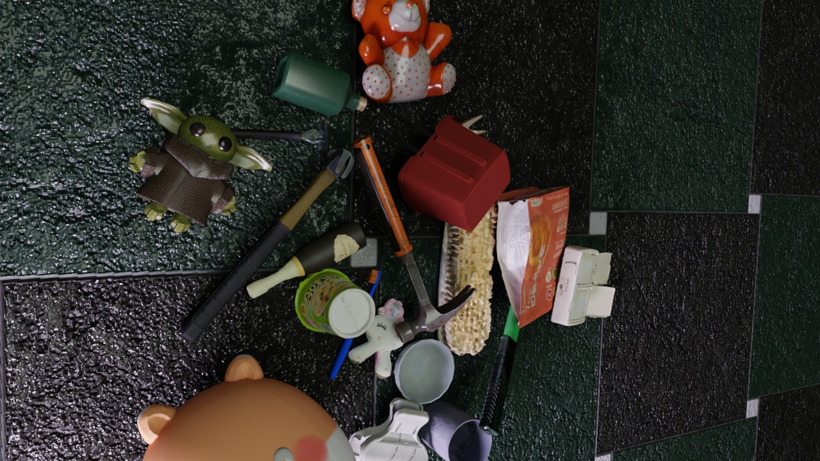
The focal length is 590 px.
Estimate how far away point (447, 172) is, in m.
0.854
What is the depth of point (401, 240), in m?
0.858
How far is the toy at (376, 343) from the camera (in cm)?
92.7
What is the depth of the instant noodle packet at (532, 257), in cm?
99.9
